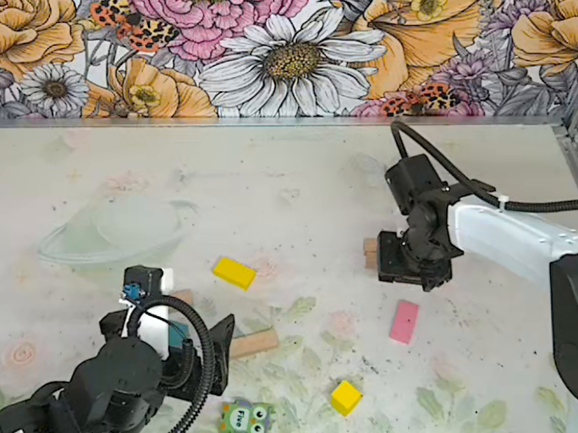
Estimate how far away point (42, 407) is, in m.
0.573
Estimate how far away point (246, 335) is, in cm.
95.4
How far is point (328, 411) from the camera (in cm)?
88.9
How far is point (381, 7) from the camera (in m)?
1.086
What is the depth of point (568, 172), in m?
1.185
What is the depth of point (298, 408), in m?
0.889
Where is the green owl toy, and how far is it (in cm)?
(241, 419), 86.0 cm
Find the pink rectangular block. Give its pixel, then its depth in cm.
(403, 325), 96.4 cm
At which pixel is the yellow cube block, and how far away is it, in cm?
(346, 397), 87.6 cm
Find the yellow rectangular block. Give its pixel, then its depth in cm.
(226, 268), 102.7 cm
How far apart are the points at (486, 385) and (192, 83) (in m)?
0.716
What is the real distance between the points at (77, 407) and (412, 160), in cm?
51.0
